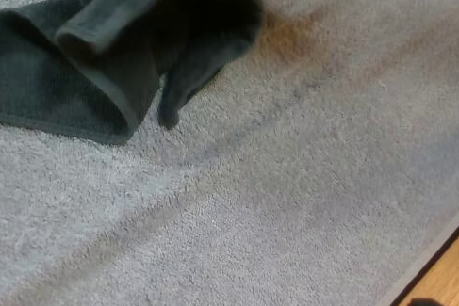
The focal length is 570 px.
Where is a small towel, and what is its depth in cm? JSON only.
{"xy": [74, 65], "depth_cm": 35.6}
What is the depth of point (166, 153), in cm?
37.8
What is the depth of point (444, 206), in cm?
41.9
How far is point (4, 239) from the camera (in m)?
0.327
